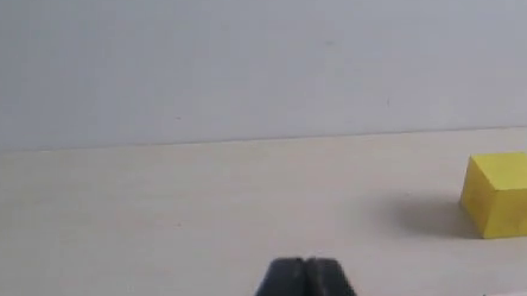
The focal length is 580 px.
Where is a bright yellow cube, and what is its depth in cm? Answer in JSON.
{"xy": [508, 190], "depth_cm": 54.3}
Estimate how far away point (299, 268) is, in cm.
11.0
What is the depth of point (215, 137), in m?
0.703
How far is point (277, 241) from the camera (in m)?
0.559
